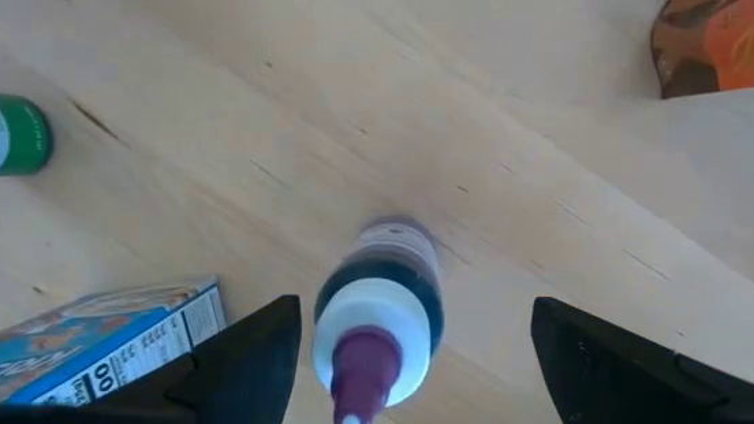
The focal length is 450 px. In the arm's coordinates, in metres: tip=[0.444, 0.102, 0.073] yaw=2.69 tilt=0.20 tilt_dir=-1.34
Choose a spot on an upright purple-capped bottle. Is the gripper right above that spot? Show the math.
Upright purple-capped bottle: at (374, 326)
Going straight down, the gripper lands at: (421, 316)
Error right in the image ≈ -0.010 m
Error up in the image ≈ 0.002 m
Image right, in the arm's axes = (cos(yaw), sin(yaw)) = (cos(2.69), sin(2.69)) = (-0.900, 0.436)
Image up, in the arm's axes = (-sin(yaw), cos(yaw)) = (-0.436, -0.900)
Move = error right × image right + error up × image up = -0.010 × (-0.900, 0.436) + 0.002 × (-0.436, -0.900) = (0.008, -0.006) m
Target = tip + move = (0.444, 0.102) + (0.008, -0.006) = (0.452, 0.096) m
Distance to move = √(0.008² + (-0.006)²) = 0.010 m
Lined up (within 0.02 m)? 0.010 < 0.02, so yes
